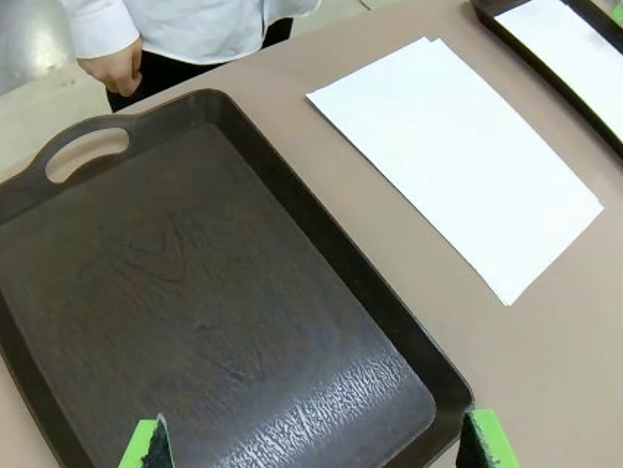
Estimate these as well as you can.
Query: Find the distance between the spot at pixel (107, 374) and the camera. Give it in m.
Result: Roughly 0.378 m.
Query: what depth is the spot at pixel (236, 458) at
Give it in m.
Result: Roughly 0.367 m.
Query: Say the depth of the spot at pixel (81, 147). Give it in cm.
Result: Close to 45.5 cm.
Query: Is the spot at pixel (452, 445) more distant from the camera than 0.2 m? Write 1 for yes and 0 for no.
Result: 1
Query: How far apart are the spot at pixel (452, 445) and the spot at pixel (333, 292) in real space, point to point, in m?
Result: I'd say 0.164 m.
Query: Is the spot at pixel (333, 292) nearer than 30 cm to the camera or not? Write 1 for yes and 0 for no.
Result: 0
